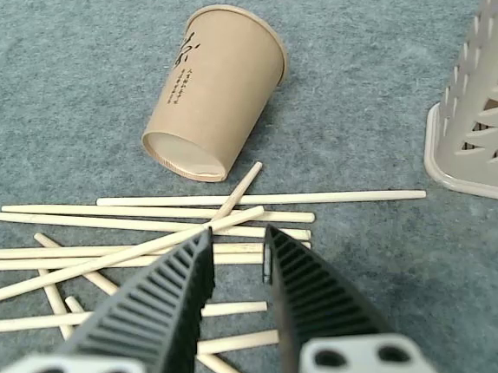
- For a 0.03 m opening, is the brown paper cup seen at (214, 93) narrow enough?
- no
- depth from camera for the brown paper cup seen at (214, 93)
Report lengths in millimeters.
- That's 206 mm.
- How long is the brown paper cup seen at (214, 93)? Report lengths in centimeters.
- Best guess, 10.0 cm.
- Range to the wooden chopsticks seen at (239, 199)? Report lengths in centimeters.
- It's 22.0 cm away.
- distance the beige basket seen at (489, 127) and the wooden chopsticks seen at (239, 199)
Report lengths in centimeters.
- About 12.7 cm, straight-line.
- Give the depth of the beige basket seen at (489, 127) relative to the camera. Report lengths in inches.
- 6.9 in from the camera.
